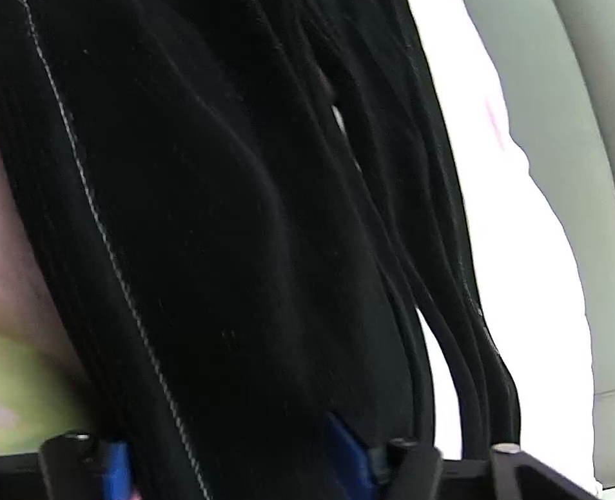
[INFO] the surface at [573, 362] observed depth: 828 millimetres
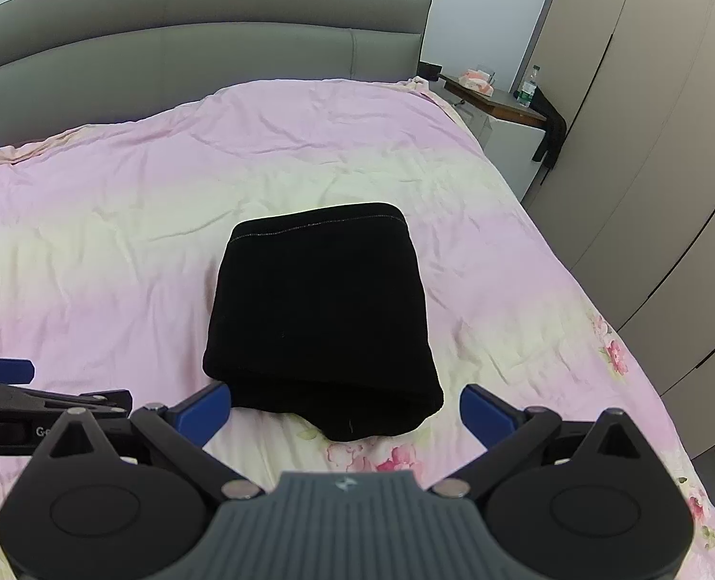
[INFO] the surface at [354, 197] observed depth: 689 millimetres
